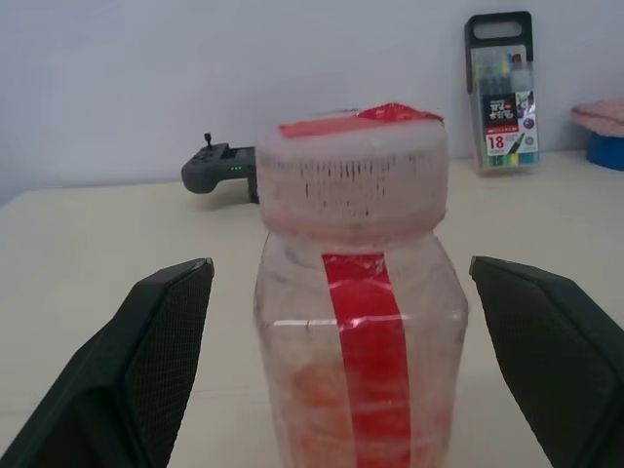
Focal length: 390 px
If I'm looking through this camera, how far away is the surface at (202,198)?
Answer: 0.487 m
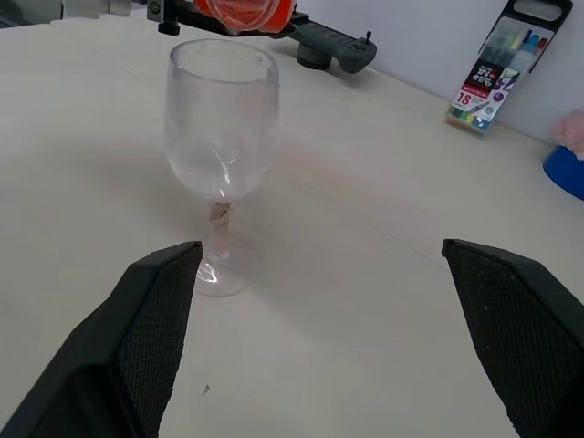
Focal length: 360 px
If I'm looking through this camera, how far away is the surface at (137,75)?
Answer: 0.527 m
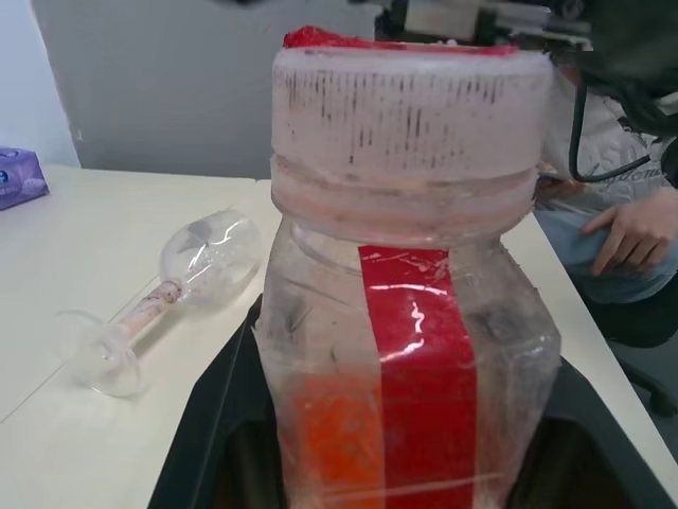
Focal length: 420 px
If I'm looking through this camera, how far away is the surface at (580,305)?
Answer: 0.365 m
